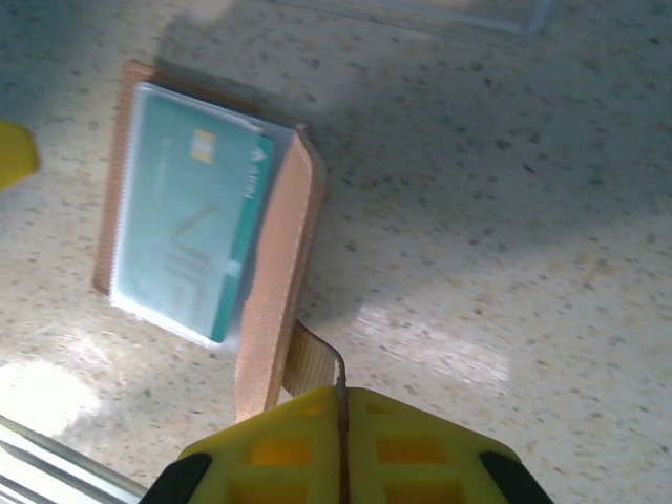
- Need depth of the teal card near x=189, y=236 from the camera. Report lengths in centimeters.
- 16.4 cm
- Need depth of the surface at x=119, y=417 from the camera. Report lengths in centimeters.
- 22.1 cm
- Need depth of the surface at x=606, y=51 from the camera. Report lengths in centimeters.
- 12.4 cm
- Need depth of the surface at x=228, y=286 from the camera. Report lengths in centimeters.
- 16.5 cm
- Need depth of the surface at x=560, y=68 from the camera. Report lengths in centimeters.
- 12.8 cm
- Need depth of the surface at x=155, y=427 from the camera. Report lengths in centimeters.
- 21.5 cm
